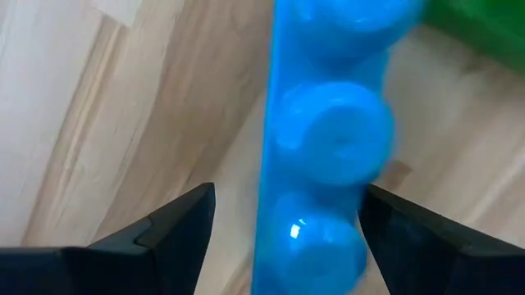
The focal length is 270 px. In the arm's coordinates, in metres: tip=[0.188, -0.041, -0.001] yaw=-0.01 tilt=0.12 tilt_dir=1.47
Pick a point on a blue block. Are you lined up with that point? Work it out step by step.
Blue block: pixel (328, 147)
Spot straight below the gripper: (288, 196)
Offset right in the picture ≈ 0.008 m
Offset up in the picture ≈ 0.027 m
Picture right, in the arm's axes = (cos(yaw), sin(yaw)) = (cos(-0.01), sin(-0.01)) = (1.000, -0.010)
Picture up, in the arm's axes = (-sin(yaw), cos(yaw)) = (0.010, 1.000)
Move = offset right × picture right + offset up × picture up = 0.008 × (1.000, -0.010) + 0.027 × (0.010, 1.000) = (0.008, 0.027) m
Target = tip + move = (0.188, -0.041) + (0.008, 0.027) = (0.196, -0.014) m
Length of the move = √(0.008² + 0.027²) = 0.028 m
Lined up (within 0.02 m)? 0.028 ≥ 0.02, so no
